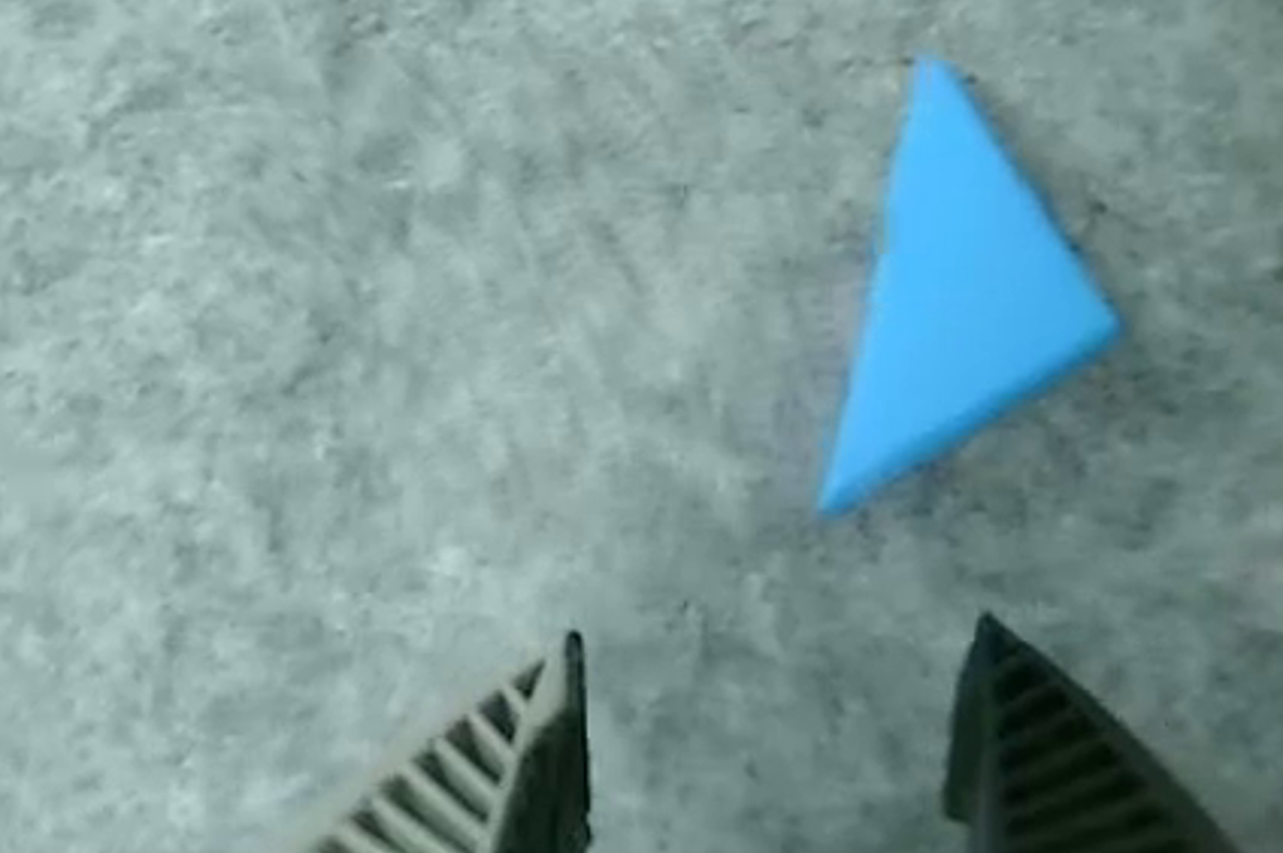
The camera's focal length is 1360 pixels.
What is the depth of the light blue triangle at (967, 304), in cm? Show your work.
True size ~ 2.5 cm
Edge pixels: (869, 283), (1111, 336)
Size in pixels = sqrt((1111 - 869)**2 + (336 - 283)**2) = 248 px
Depth = focal length * true size / size in pixels = 1360 * 2.5 / 248 = 13.7 cm
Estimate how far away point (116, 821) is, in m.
0.151
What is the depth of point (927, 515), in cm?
14.1
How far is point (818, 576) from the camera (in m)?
0.142
